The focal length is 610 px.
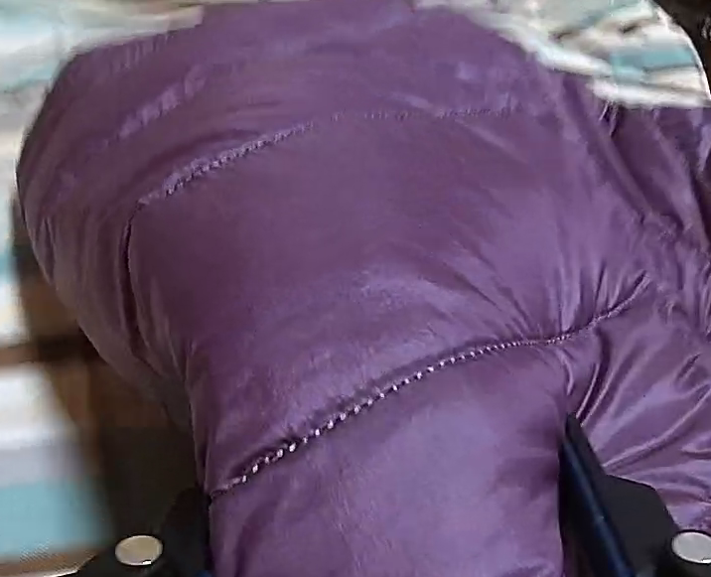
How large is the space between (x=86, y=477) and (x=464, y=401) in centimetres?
14.3

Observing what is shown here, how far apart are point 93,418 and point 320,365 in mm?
137

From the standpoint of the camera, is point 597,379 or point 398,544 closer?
point 398,544

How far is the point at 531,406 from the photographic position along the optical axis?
106 mm

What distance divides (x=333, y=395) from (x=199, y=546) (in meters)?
0.033

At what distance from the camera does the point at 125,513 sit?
0.177 metres

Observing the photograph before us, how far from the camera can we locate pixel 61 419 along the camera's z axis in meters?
0.197

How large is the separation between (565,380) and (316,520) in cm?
5.9

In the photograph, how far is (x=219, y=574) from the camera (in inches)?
3.38

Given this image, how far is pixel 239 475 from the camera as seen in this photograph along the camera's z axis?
0.092 metres

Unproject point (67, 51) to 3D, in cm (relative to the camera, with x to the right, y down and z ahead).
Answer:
(-22.4, -17.7, 40.6)

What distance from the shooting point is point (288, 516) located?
86 millimetres

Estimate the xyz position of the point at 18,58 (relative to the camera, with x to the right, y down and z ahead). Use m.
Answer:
(-0.263, -0.173, 0.396)

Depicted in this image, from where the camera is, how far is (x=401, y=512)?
0.280ft

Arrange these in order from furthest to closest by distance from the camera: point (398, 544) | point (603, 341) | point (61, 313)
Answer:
point (61, 313) → point (603, 341) → point (398, 544)

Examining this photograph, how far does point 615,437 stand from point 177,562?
0.089 metres

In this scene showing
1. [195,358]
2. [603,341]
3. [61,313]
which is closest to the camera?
[195,358]

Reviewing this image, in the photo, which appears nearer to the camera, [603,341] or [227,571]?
[227,571]

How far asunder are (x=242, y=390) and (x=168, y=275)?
35 mm

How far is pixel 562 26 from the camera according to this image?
2.579 ft

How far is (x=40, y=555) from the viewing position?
16.0 centimetres

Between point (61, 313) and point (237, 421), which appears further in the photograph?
point (61, 313)

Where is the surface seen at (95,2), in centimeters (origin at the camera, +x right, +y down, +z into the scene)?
(-31.7, -33.5, 62.7)
